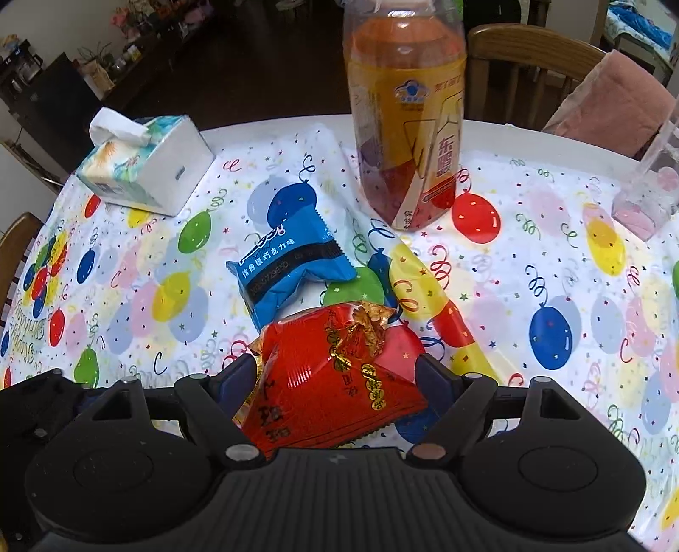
sensor-to-point <170, 52> distance ... 202.1 centimeters.
closer: point <391, 411> or point <457, 543> ... Point <457, 543>.
depth reading for the red packet at <331, 382> ... 14.6 centimeters.
camera-to-point <319, 72> distance ... 150.7 centimeters.
point <359, 34> z-depth ... 11.8 centimeters.
camera range to point <225, 294> ... 24.3 centimeters.
Euclidean point <359, 34>–the red packet at <331, 382> ... 17.0 centimeters.
